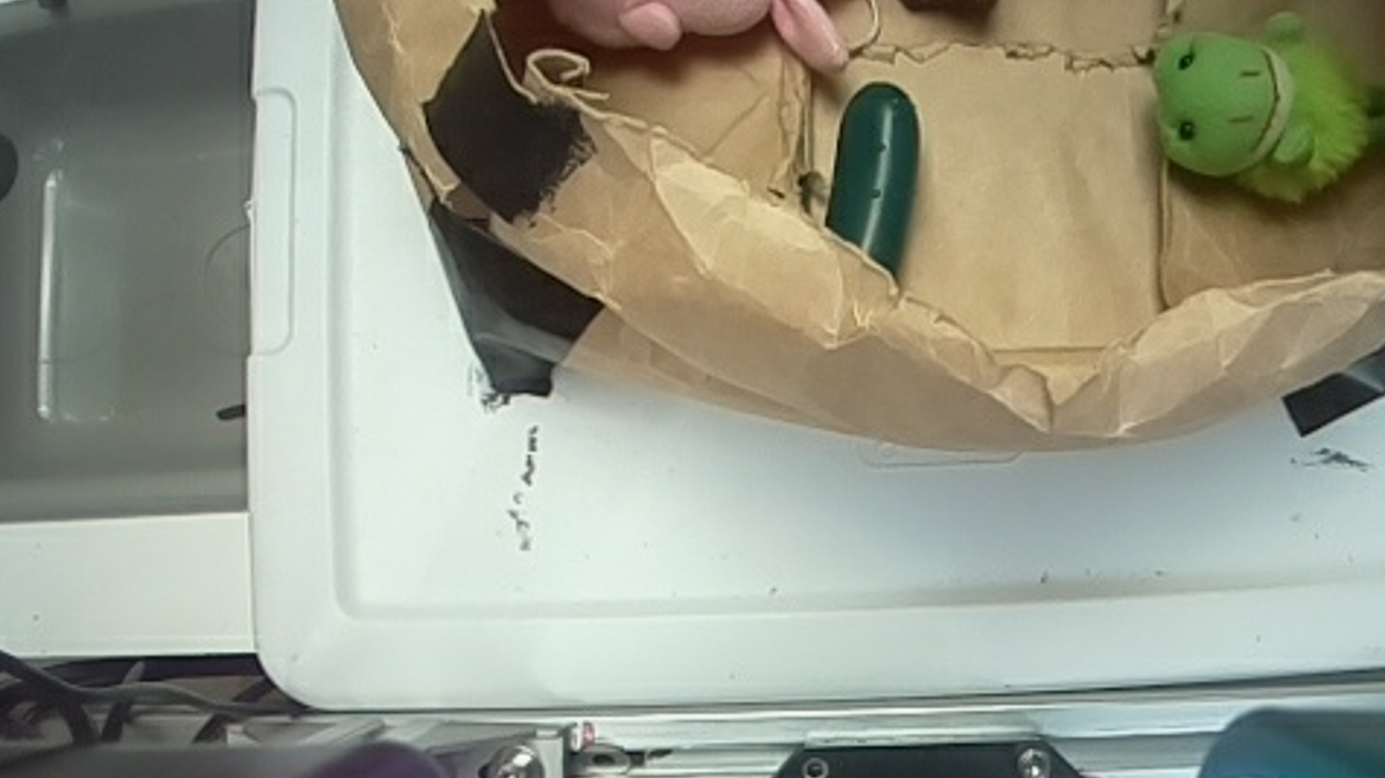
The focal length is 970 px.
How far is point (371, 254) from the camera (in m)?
0.291
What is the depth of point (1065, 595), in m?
0.278
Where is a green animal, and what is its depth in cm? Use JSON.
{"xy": [1269, 115], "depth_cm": 24.4}
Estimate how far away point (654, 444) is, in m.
0.284
